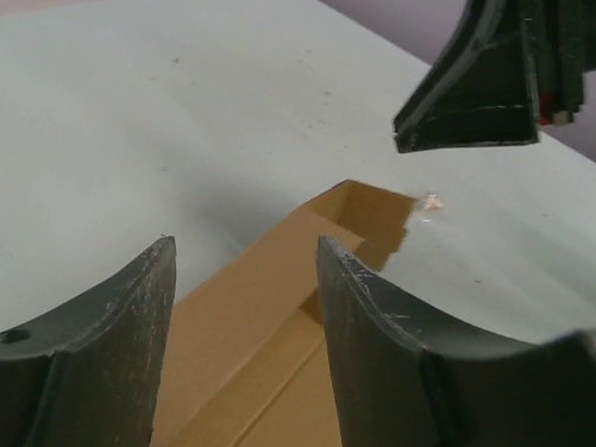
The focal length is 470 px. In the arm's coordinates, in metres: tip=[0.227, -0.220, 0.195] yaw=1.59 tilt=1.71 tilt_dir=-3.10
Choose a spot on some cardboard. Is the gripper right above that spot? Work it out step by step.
Cardboard: at (244, 392)
Going straight down, the gripper lands at: (205, 366)
Gap right in the picture ≈ 0.035 m
Gap up in the picture ≈ 0.031 m, ignoring height (the point only appears below the landing spot because of the viewpoint)
Picture right, in the arm's axes = (cos(yaw), sin(yaw)) = (cos(1.59), sin(1.59)) = (-0.019, 1.000)
Picture up, in the arm's axes = (-sin(yaw), cos(yaw)) = (-1.000, -0.019)
Move = gap right · picture right + gap up · picture up = 0.035 · (-0.019, 1.000) + 0.031 · (-1.000, -0.019) = (-0.032, 0.034) m
Goal = tip + move = (0.227, -0.220) + (-0.032, 0.034) = (0.195, -0.186) m
Length of the move = √((-0.032)² + 0.034²) = 0.047 m
Lined up (within 0.02 m)? 0.047 ≥ 0.02, so no
